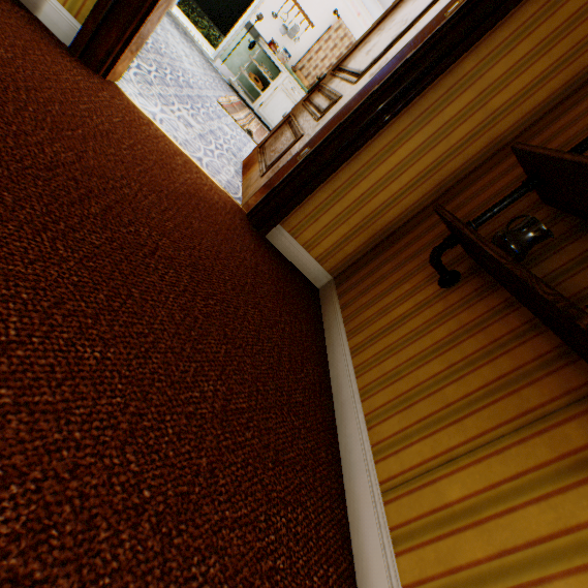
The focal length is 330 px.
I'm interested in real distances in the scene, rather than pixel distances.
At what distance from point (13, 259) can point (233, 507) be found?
934 mm

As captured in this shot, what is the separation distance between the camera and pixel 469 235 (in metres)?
1.35

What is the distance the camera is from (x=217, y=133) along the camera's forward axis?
11.5ft

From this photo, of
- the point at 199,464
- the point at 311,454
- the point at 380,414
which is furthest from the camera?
the point at 380,414

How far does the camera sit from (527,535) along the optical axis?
948 mm

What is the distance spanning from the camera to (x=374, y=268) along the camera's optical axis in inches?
96.7

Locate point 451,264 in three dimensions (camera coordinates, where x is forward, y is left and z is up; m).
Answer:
(1.89, -0.90, 0.18)

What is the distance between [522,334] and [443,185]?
1.49 metres

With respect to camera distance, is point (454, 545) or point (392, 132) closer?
point (454, 545)

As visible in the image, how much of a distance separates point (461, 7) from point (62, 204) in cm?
244

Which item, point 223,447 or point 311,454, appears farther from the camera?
point 311,454

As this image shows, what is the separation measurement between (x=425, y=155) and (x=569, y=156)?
120 cm

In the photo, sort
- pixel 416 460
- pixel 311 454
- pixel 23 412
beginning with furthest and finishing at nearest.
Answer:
pixel 311 454 > pixel 416 460 > pixel 23 412

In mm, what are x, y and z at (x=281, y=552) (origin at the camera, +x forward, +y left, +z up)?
(1022, 37, -767)

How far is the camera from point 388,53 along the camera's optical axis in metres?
2.23

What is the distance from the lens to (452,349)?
1513 mm

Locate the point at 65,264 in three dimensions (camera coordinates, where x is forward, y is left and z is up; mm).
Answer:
(1037, 717, 97)

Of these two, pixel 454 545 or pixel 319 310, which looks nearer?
pixel 454 545

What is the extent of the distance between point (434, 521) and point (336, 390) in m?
0.81

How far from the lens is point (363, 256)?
8.87 ft

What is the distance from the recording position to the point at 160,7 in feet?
6.44

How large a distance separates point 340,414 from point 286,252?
140cm

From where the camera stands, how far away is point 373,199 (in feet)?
8.16
